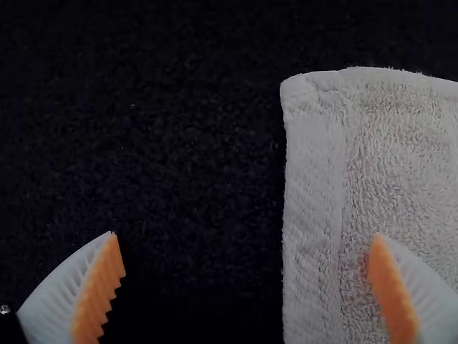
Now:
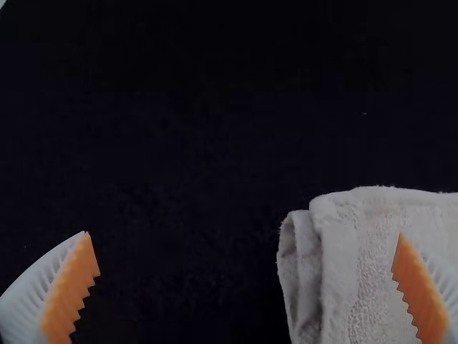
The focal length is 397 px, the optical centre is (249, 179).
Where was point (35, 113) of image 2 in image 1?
out of view
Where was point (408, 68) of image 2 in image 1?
out of view
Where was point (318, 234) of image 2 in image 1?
moved
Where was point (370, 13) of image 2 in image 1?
out of view
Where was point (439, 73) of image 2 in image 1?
out of view
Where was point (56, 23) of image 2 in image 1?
out of view
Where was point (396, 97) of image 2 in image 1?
out of view
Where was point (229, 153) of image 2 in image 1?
out of view
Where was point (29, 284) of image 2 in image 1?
on the gripper
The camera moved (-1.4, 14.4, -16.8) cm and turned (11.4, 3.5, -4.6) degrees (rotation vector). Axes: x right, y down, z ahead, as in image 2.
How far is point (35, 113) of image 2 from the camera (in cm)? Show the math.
Match in image 1: out of view, so can't triangulate
Estimated depth ≈ 22.4 cm
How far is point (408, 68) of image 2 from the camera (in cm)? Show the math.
Match in image 1: out of view, so can't triangulate
Estimated depth ≈ 28.4 cm
